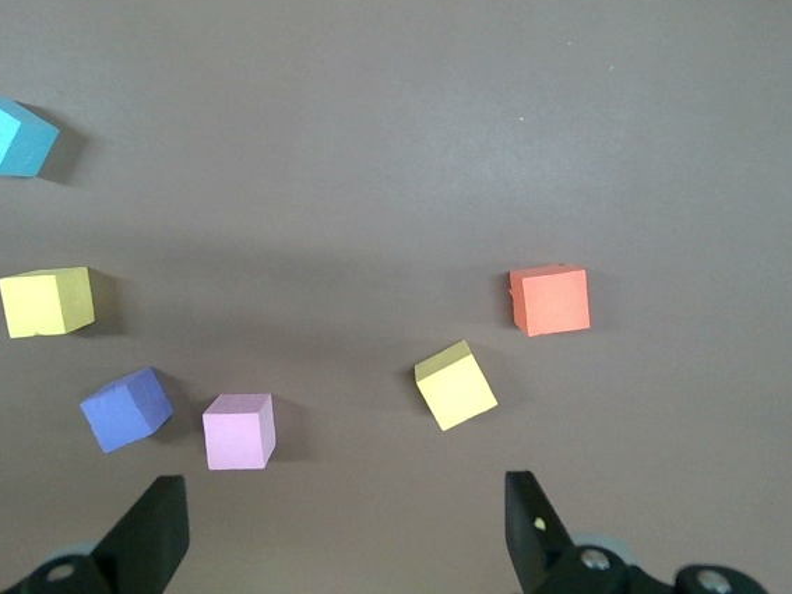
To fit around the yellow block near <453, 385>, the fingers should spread 6.2 cm.
